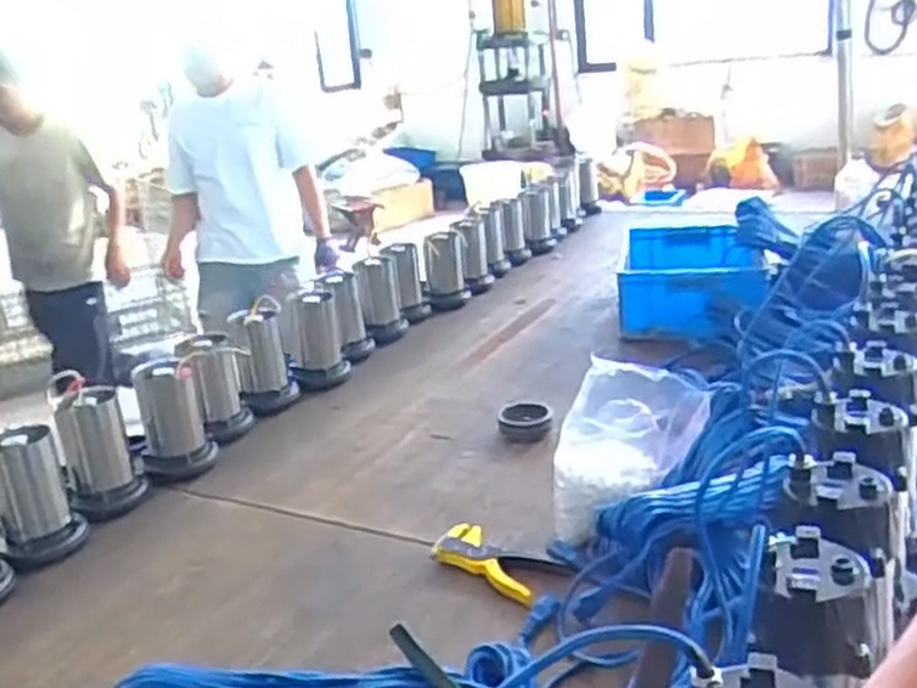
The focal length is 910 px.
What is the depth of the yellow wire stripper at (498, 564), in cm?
112.1
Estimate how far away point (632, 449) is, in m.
1.103
